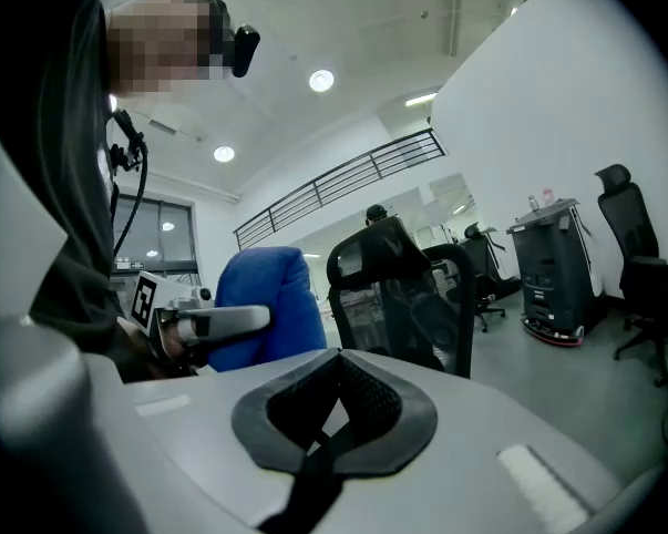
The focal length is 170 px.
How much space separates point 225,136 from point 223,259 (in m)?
3.177

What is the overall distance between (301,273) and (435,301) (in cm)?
35.0

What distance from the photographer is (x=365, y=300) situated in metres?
0.572

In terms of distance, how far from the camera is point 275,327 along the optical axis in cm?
17.0

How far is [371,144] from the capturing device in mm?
3275

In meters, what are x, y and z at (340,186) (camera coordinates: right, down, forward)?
(0.140, -1.813, 3.563)

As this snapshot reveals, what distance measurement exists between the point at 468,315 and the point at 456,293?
0.060 m

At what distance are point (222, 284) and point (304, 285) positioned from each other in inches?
3.92

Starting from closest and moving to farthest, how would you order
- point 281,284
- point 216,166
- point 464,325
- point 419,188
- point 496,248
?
point 281,284, point 464,325, point 496,248, point 419,188, point 216,166

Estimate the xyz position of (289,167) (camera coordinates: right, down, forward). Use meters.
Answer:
(-1.213, -2.664, 4.079)

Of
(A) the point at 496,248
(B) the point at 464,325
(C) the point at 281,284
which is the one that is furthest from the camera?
(A) the point at 496,248

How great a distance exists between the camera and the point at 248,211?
15.086ft

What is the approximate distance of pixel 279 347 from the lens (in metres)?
0.165

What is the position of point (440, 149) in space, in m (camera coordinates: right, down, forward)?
(2.192, -2.471, 2.679)

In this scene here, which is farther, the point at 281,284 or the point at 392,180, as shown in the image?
the point at 392,180

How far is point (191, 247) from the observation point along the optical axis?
3.716m

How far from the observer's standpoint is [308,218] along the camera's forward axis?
3.815m

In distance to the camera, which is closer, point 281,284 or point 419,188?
point 281,284

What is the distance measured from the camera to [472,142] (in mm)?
1677

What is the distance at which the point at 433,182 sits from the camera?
8.996 ft

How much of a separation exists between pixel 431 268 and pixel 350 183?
11.781 feet

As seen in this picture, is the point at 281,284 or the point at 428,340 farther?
the point at 428,340

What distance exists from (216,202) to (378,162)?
4.662 metres
